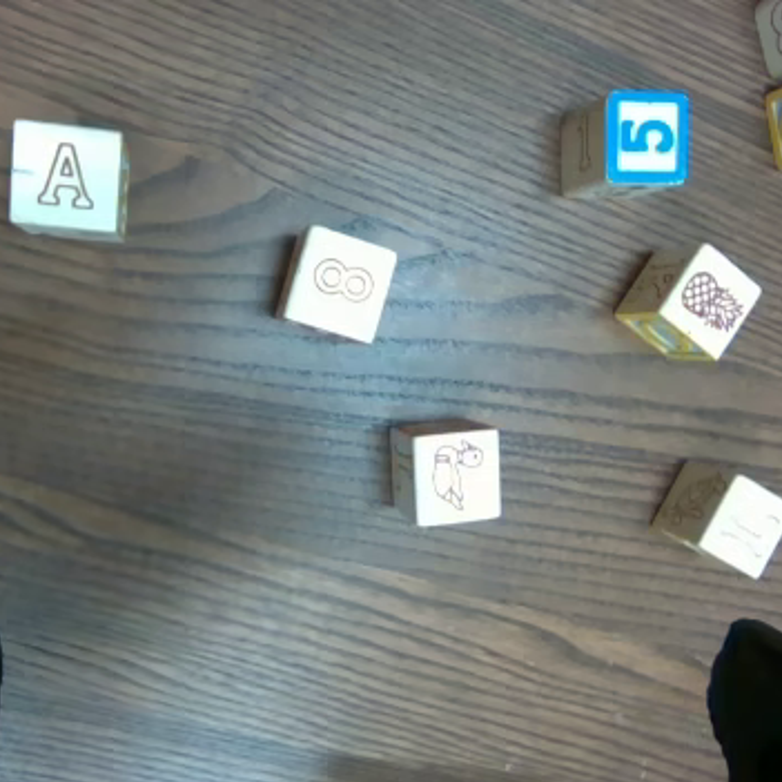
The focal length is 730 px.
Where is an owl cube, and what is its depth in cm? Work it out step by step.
Pixel: (691, 299)
Opposite edges: (659, 348), (722, 254)
Span in pixels = √((722 − 659)² + (348 − 254)²) = 113 px
Physical span ≈ 3.9 cm
Depth = focal length × physical span / span in pixels = 730 × 3.9 / 113 = 25.2 cm
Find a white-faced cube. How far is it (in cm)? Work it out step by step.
Pixel: (67, 159)
Opposite edges: (11, 177), (126, 185)
Span in pixels = √((126 − 11)² + (185 − 177)²) = 115 px
Physical span ≈ 3.2 cm
Depth = focal length × physical span / span in pixels = 730 × 3.2 / 115 = 20.3 cm
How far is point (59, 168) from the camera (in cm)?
20.8
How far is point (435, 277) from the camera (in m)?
0.26
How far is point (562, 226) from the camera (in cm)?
27.1
